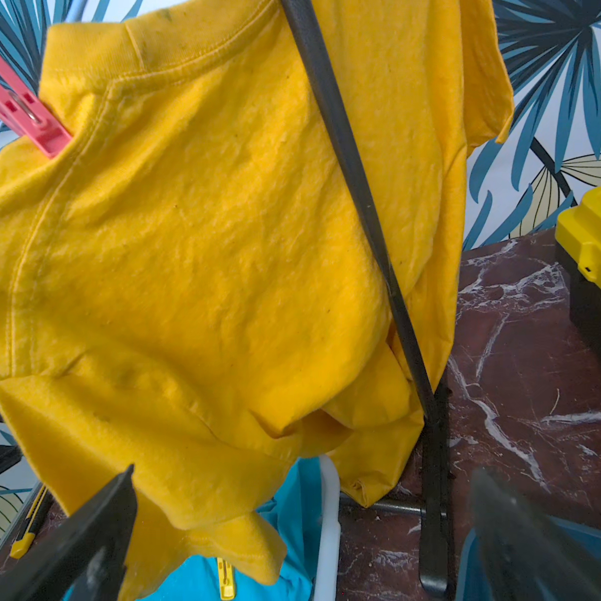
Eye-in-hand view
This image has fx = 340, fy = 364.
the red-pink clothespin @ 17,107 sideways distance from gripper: 12 centimeters to the left
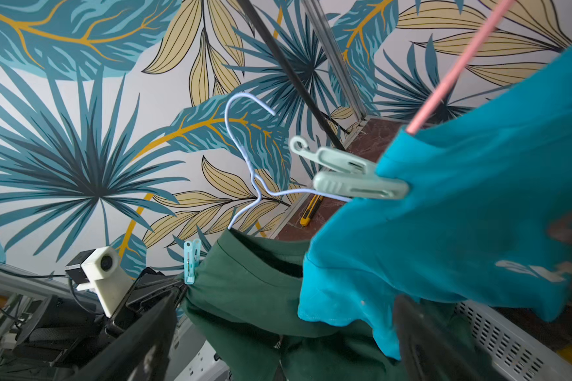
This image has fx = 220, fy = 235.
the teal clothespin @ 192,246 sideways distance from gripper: 13 centimeters to the left
